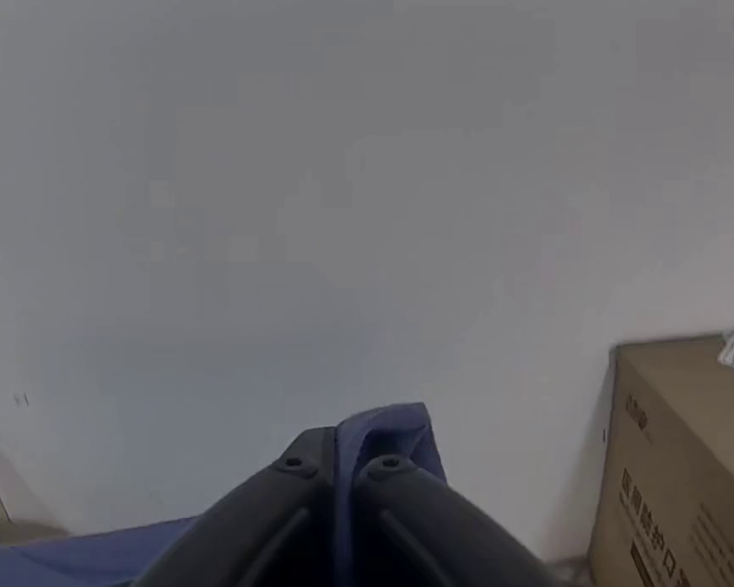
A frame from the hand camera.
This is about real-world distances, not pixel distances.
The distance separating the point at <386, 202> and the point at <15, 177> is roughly 30.3in.
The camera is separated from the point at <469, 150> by 28.0in.
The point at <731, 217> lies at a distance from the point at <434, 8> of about 24.5in.
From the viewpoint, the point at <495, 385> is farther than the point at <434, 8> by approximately 5.8in.
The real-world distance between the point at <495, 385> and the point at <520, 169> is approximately 14.3in.
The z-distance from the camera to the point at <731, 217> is 26.7in.
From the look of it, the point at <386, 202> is 29.3in from the camera.
